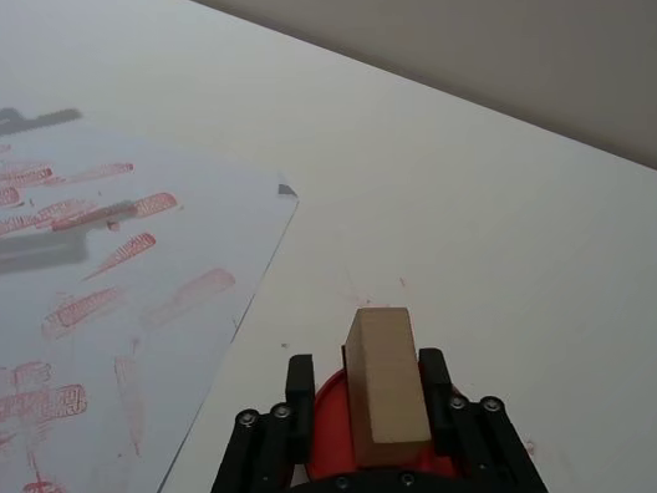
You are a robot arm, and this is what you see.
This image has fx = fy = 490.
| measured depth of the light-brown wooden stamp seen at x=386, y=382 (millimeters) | 148 |
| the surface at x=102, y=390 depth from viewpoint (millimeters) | 189 |
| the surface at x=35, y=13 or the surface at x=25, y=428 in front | surface at x=25, y=428 |
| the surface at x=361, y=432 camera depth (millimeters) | 149 |
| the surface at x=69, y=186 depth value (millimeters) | 254 |
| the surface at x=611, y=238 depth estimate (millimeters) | 265 |
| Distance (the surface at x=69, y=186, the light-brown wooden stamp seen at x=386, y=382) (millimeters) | 197 |
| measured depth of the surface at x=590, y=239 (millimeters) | 264 |
